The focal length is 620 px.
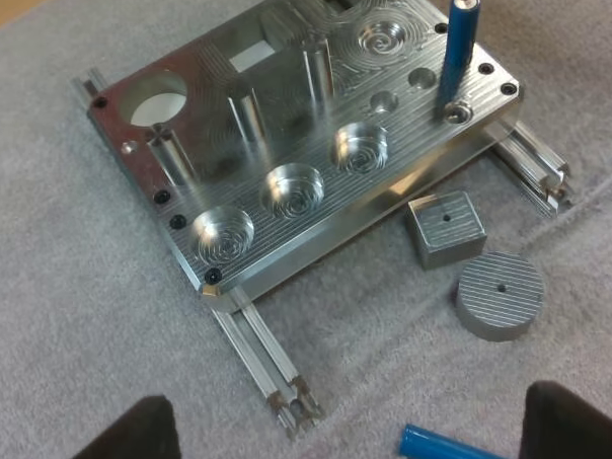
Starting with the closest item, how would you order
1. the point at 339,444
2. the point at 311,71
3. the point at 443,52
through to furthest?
the point at 339,444
the point at 311,71
the point at 443,52

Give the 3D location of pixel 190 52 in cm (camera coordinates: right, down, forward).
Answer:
(-8.3, -12.7, 45.2)

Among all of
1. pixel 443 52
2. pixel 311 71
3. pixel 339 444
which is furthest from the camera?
pixel 443 52

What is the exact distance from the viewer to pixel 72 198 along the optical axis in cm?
47.7

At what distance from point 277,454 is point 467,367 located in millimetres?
128

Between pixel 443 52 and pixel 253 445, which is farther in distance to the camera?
pixel 443 52

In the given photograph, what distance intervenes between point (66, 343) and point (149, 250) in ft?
0.272

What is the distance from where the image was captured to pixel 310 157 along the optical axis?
0.397 metres

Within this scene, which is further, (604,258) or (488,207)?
(488,207)

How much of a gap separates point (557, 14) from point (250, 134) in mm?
280

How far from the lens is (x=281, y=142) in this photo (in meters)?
0.405

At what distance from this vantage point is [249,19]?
18.20 inches

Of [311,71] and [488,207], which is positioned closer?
[311,71]

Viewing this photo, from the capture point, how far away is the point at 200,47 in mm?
453

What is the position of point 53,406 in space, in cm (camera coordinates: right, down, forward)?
(-16.2, 11.4, 40.1)

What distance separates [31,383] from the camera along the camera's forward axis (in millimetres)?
410

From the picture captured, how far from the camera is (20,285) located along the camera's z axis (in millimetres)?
446

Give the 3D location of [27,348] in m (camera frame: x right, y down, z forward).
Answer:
(-0.187, 0.080, 0.423)

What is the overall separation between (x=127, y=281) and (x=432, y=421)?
0.227 metres

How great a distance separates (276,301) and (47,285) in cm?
16.5

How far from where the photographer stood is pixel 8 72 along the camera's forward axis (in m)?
0.549

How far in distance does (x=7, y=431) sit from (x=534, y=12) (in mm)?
494

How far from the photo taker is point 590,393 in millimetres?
362
